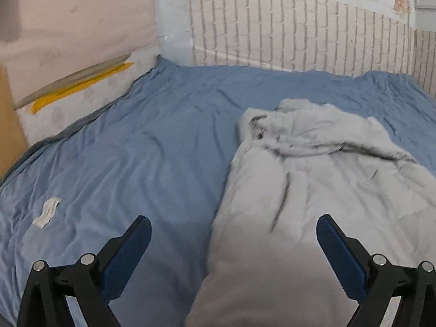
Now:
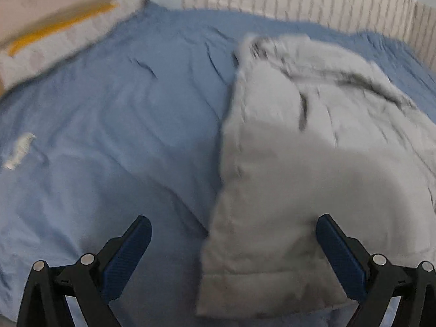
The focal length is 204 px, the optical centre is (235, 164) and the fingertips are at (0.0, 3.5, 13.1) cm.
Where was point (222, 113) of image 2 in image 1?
[219, 199]
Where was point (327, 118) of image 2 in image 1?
[301, 211]
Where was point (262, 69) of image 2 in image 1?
[254, 156]
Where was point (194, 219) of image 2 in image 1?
[188, 293]
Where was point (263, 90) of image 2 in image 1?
[250, 184]
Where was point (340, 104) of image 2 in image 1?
[326, 183]
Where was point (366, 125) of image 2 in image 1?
[347, 205]
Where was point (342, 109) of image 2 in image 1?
[325, 191]
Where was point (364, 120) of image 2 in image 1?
[347, 199]
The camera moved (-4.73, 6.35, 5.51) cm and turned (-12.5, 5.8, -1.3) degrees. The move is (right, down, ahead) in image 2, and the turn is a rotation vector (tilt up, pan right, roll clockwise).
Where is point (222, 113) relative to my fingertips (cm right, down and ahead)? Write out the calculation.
Same point in image 1: (219, 199)
Lens distortion: small
Corrected for the turn = (219, 199) rotated by (12.5, -5.8, 1.3) degrees = (198, 154)
Parallax in y = 154 - 113 = 41 px
Pixels from centre = 154 - 164 = -10 px
Depth = (focal length · move down - pixels from centre · move ahead) / parallax = (204 · 6.35 - (-10) · 5.51) / 41 = (1295.4 - (-55.1)) / 41 = 1350.5 / 41 = 32.9 cm
Right of the camera ≈ -2.2 cm
Down from the camera ≈ -8.4 cm
Offset = (right, down, depth) - fingertips = (-2.2, -8.4, 32.9) - (0.0, 3.5, 13.1) = (-2.2, -11.9, 19.8) cm
Between the fingers? no
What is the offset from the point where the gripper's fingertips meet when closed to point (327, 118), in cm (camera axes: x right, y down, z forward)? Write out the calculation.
Same point in image 1: (301, 211)
Lens distortion: too large to triangulate
Depth by eye ≈ 23.6 cm
Right of the camera ≈ 11.5 cm
Down from the camera ≈ -5.8 cm
Offset = (right, down, depth) - fingertips = (11.5, -5.8, 23.6) - (0.0, 3.5, 13.1) = (11.5, -9.3, 10.5) cm
Between the fingers? no
